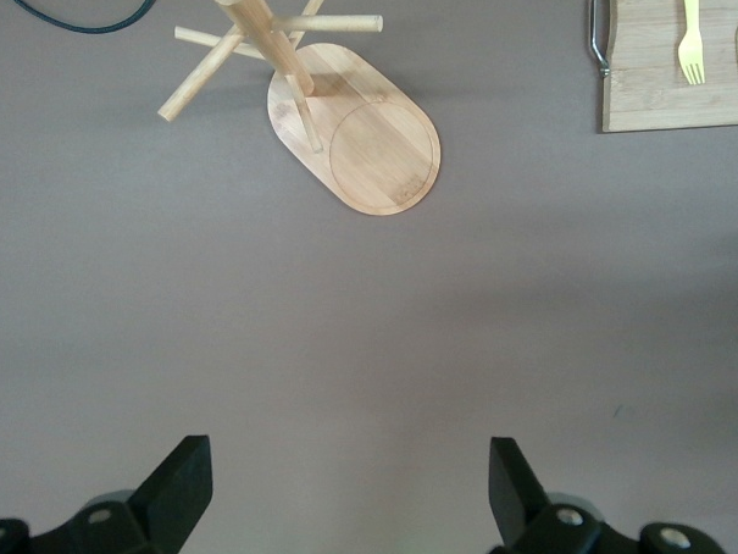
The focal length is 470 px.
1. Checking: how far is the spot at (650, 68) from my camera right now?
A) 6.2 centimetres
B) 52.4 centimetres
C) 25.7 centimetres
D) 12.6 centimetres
B) 52.4 centimetres
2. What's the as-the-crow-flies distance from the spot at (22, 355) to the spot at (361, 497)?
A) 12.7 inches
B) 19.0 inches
B) 19.0 inches
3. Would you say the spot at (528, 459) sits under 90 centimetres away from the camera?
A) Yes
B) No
A) Yes
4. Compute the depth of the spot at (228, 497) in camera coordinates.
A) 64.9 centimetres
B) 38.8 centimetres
A) 64.9 centimetres
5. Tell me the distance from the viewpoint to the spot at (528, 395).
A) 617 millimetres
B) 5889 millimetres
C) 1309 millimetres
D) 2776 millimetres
A) 617 millimetres
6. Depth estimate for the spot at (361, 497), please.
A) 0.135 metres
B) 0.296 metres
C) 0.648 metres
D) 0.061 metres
C) 0.648 metres
